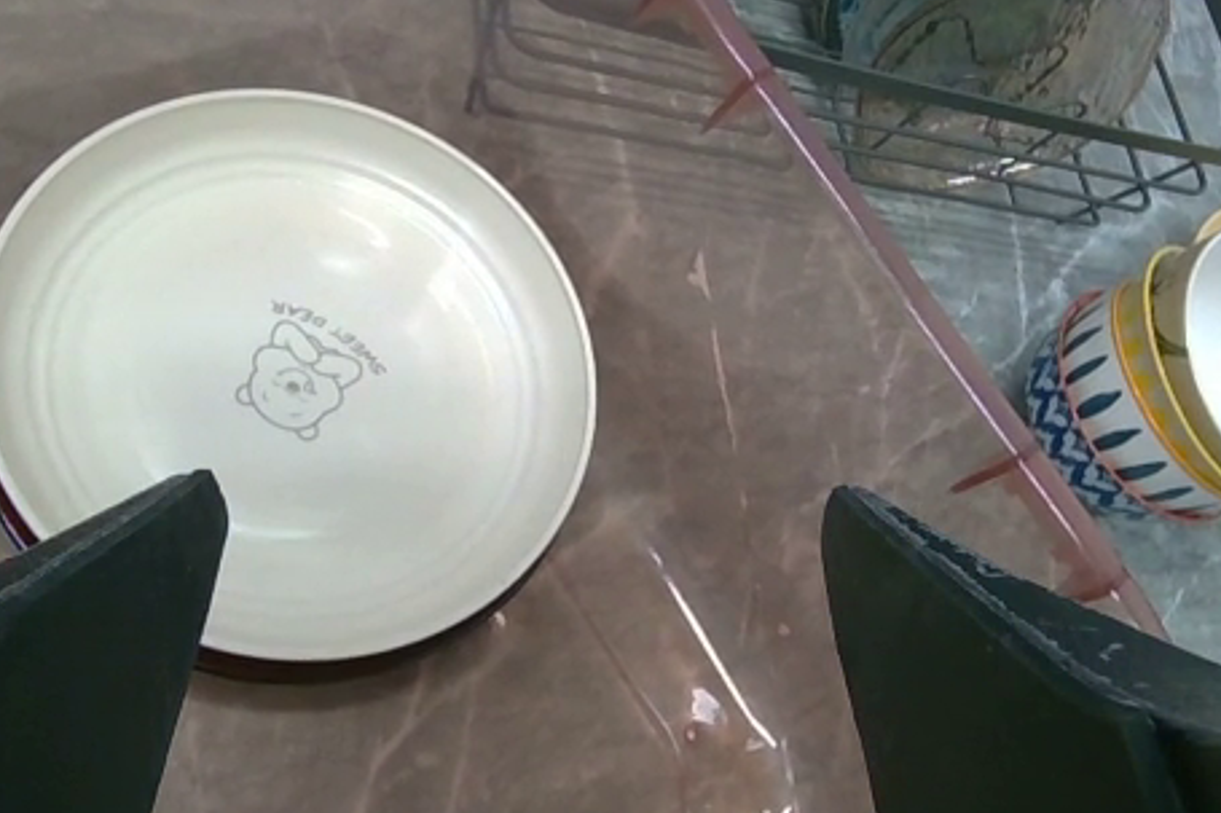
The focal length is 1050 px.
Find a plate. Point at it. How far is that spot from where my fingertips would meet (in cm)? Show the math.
Where the fingertips would meet: at (518, 507), depth ≈ 14.9 cm
Plate: at (269, 288), depth ≈ 36.4 cm
Forward = object depth - fingertip depth = 36.4 - 14.9 = 21.5 cm
Right of the fingertips ≈ -9.5 cm
Down from the fingertips ≈ -5.0 cm
Total distance = √(forward² + right² + down²) = √(21.5² + (-9.5)² + (-5.0)²) = 24.0 cm
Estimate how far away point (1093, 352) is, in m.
0.458
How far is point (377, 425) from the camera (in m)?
0.360
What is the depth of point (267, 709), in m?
0.341
